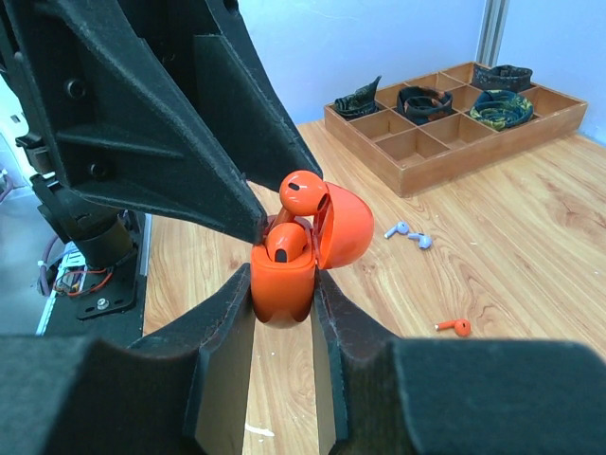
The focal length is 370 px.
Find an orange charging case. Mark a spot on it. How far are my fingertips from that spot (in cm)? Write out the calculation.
Where the fingertips would meet: at (284, 273), depth ≈ 14.9 cm
Orange charging case: at (339, 236), depth ≈ 10.6 cm
Ahead = object depth − fingertip depth = 10.6 − 14.9 = -4.3 cm
Right of the fingertips ≈ 1.8 cm
Down from the fingertips ≈ -1.6 cm
Distance = √(ahead² + right² + down²) = √((-4.3)² + 1.8² + (-1.6)²) = 4.9 cm
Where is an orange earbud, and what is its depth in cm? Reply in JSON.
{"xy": [461, 326], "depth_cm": 36.1}
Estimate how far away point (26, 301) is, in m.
0.474
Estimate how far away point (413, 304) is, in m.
0.399
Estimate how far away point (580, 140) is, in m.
0.586
